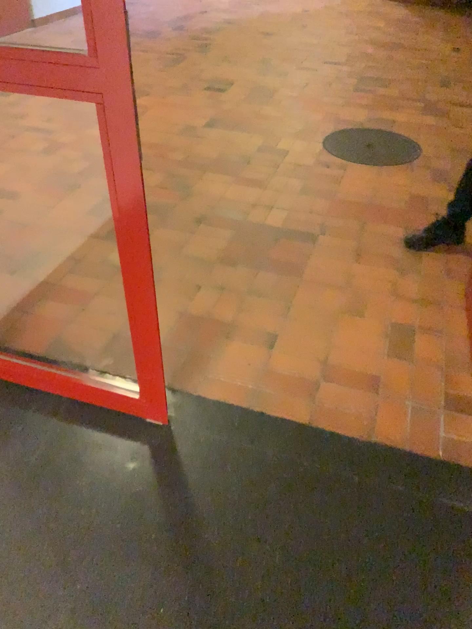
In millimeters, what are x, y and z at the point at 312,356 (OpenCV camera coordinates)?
(289, 182, 1973)

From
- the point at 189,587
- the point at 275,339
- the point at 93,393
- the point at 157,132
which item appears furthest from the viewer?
the point at 157,132

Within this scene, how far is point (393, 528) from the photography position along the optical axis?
1439 mm

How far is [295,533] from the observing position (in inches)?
56.2

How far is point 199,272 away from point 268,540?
4.21 ft

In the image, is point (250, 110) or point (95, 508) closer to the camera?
point (95, 508)

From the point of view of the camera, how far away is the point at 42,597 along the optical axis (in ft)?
4.26

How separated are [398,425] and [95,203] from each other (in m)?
1.80

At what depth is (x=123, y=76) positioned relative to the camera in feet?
3.43

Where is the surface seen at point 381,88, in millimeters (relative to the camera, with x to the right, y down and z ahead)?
(1312, -1971, 4730)

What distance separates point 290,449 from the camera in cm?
164

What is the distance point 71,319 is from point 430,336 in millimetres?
1431

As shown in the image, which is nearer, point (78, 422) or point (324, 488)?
point (324, 488)

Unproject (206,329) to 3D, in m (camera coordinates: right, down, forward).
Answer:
(-0.11, 0.09, 2.09)

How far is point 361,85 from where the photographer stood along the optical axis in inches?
188

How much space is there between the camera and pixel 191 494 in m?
1.52

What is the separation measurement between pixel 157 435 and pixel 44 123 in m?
1.33

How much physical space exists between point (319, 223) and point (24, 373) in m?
1.66

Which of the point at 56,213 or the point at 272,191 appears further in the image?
the point at 272,191

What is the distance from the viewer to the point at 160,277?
2354mm

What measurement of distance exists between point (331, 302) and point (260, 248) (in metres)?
0.52

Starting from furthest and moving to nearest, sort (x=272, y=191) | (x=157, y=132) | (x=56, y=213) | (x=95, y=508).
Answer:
1. (x=157, y=132)
2. (x=272, y=191)
3. (x=56, y=213)
4. (x=95, y=508)

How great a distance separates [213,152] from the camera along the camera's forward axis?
3533mm
